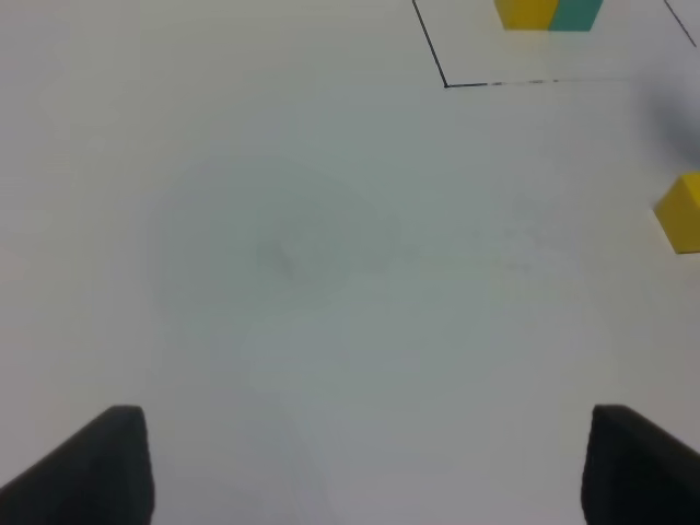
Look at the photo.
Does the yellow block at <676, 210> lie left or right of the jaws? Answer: Right.
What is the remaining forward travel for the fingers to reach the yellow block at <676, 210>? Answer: Approximately 0.313 m.
